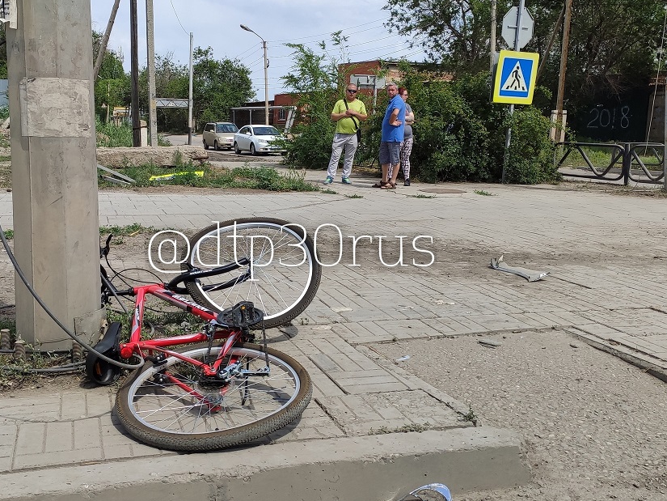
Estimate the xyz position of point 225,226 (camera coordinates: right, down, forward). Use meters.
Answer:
(-0.70, -0.16, 4.87)

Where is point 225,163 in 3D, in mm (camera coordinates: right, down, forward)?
(-3594, -2893, 24932)

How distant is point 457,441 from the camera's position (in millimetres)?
3399

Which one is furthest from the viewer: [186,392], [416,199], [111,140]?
[111,140]

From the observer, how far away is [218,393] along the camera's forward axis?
11.7 ft

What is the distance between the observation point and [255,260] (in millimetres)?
4691

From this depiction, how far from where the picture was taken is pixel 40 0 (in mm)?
3671

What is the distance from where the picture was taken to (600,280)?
272 inches

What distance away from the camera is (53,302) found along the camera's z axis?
3.90 meters

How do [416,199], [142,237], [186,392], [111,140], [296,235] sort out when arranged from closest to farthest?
1. [186,392]
2. [296,235]
3. [142,237]
4. [416,199]
5. [111,140]

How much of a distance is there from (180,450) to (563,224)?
26.8 feet

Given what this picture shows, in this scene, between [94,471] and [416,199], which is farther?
[416,199]

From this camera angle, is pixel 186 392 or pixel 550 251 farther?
pixel 550 251

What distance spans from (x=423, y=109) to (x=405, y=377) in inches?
490

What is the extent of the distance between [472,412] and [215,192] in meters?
9.48

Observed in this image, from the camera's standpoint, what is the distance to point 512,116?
51.0ft

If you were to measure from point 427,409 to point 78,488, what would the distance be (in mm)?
1706

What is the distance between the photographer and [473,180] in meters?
16.5

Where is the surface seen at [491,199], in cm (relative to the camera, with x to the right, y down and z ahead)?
(269, -87, 1310)

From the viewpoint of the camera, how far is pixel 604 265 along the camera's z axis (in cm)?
765

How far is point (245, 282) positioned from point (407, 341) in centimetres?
113

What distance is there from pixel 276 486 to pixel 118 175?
37.5ft

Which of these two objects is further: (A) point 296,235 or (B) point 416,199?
(B) point 416,199
